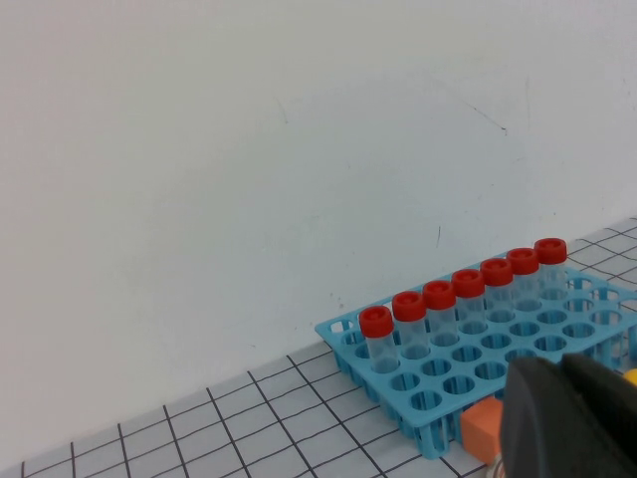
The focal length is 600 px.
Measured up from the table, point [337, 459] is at zero inches.
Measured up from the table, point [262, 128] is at ten inches.
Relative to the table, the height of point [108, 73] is fourteen inches.
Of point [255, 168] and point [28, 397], point [28, 397] is lower.
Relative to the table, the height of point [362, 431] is zero inches.
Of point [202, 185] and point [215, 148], point [215, 148] is higher.
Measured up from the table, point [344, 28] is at fourteen inches.
